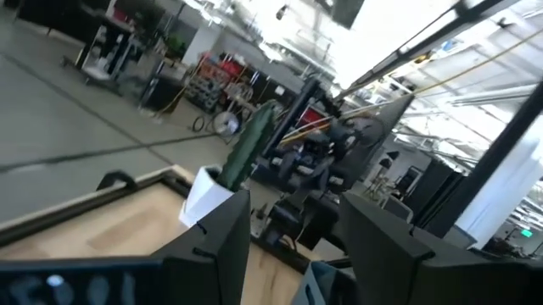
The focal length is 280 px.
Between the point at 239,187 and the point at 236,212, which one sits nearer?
the point at 236,212

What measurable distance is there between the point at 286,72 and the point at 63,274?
16.653 feet

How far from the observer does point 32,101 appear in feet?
7.74

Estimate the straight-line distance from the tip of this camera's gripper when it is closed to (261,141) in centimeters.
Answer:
60.4

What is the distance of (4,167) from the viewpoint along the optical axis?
1591 mm

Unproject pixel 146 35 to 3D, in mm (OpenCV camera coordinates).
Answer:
(-1655, -1558, 3537)

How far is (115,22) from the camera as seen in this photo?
330.0cm

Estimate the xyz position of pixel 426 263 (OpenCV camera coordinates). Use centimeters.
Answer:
(3.2, 2.3, 5.7)

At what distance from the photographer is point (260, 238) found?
819mm

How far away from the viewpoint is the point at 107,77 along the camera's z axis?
11.593 feet

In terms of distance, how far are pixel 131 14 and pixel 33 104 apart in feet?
5.58

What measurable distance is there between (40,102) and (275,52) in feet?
11.45

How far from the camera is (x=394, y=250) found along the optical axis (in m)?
0.07

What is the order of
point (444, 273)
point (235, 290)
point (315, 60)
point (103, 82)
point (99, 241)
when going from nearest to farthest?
1. point (444, 273)
2. point (235, 290)
3. point (99, 241)
4. point (103, 82)
5. point (315, 60)

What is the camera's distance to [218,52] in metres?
4.76

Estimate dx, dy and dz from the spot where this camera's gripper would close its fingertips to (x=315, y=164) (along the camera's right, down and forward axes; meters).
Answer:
(0.088, 0.004, 0.547)

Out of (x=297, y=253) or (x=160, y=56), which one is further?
(x=160, y=56)

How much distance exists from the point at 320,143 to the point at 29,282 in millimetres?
636

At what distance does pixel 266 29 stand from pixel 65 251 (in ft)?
16.12

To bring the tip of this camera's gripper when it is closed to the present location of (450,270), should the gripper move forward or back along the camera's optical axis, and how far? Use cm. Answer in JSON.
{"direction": "back", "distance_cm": 5.9}

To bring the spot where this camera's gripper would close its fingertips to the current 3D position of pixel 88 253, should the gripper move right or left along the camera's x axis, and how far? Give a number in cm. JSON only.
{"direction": "left", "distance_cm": 32.1}

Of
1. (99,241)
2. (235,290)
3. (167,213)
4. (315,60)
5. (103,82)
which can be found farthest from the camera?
(315,60)

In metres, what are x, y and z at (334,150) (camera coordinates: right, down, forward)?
(0.148, -0.011, 0.671)

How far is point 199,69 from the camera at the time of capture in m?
4.72

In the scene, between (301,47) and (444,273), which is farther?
(301,47)

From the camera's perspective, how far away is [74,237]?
1.536 feet
